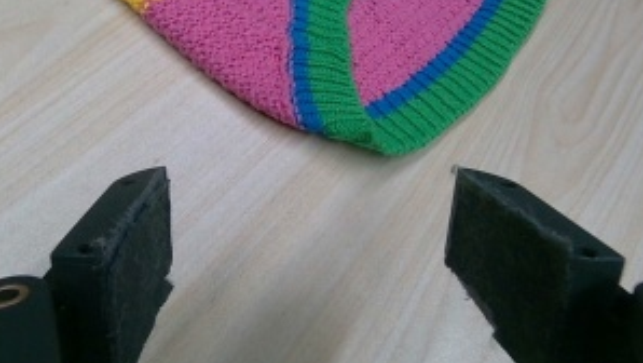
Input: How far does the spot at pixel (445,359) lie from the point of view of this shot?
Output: 13.5 centimeters
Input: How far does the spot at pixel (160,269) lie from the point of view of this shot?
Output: 8.8 centimeters
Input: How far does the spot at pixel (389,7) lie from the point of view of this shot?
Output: 19.4 centimeters
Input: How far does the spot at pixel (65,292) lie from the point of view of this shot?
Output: 6.4 centimeters
